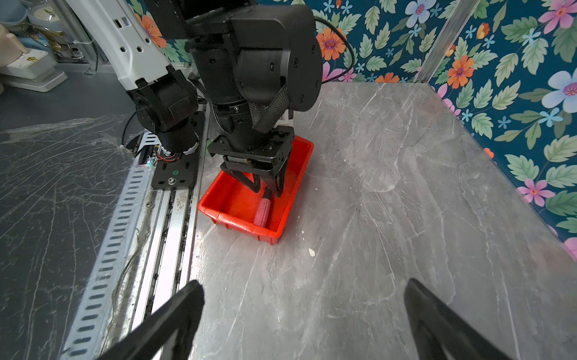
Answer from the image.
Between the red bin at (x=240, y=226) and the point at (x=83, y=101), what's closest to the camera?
red bin at (x=240, y=226)
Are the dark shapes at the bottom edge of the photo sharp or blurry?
They are blurry, while the scene beyond them is much clearer.
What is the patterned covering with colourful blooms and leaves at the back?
A floral backdrop
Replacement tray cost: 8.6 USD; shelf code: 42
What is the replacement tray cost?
8.6 USD
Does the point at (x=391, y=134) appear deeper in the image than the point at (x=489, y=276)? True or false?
true
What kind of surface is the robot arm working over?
It is working over a grey, marble-patterned surface with pale veins.
